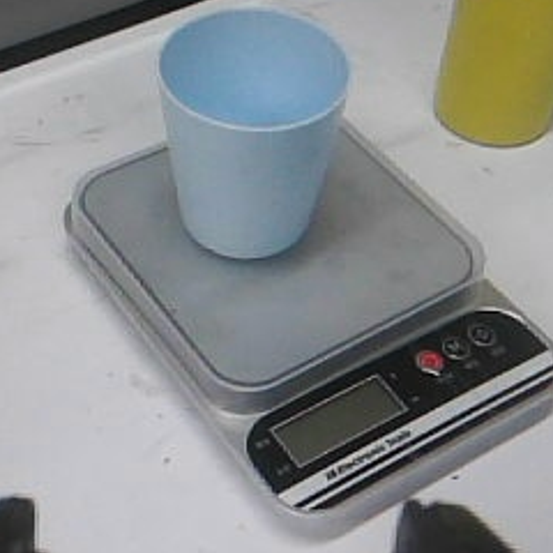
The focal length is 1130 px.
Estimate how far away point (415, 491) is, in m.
0.450
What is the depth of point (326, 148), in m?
0.441
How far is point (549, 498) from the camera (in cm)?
45.1
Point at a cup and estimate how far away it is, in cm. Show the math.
Pixel: (252, 81)
Endpoints: (254, 10), (254, 259)
Size in pixels = 259 - 10 = 249 px
True size: about 10.1 cm
Depth = focal length * true size / size in pixels = 1130 * 10.1 / 249 = 45.8 cm
